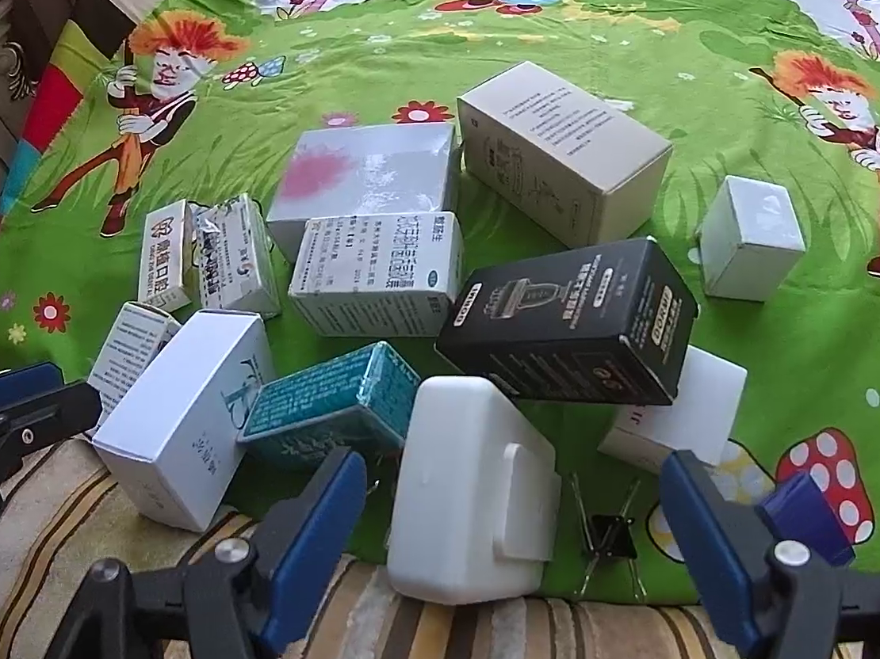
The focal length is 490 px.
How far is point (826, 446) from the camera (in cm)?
18.9
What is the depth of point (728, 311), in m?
0.22
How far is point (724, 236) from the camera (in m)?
0.20
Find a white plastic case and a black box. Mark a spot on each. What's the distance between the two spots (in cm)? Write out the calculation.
White plastic case: pixel (474, 487), depth ≈ 11.6 cm
Black box: pixel (571, 321), depth ≈ 14.3 cm
Difference across the image ≈ 4.9 cm
Depth difference = 14.3 - 11.6 = 2.7 cm
Distance = √(difference across the image² + depth difference²) = √(4.9² + 2.7²) = 5.6 cm
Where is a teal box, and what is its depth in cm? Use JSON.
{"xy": [323, 403], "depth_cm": 15.3}
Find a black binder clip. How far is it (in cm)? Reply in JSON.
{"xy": [605, 530], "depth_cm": 15.7}
